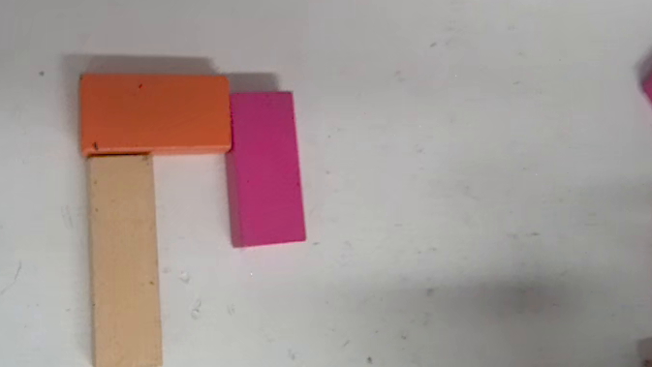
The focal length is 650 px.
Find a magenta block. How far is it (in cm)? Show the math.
Position in the image: (265, 166)
Edge pixels: (257, 91), (269, 245)
Apparent span = √((269 - 257)² + (245 - 91)²) = 154 px
Real span ≈ 6.0 cm
Distance = focal length · real span / apparent span = 650 · 6.0 / 154 = 25.3 cm
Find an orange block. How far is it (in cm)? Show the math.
Position in the image: (154, 112)
Edge pixels: (80, 115), (231, 111)
Apparent span = √((231 - 80)² + (115 - 111)²) = 151 px
Real span ≈ 6.0 cm
Distance = focal length · real span / apparent span = 650 · 6.0 / 151 = 25.8 cm
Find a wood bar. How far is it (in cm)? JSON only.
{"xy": [126, 264], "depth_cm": 24.6}
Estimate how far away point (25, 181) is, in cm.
25.4
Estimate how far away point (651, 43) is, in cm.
37.1
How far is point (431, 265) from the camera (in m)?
0.302
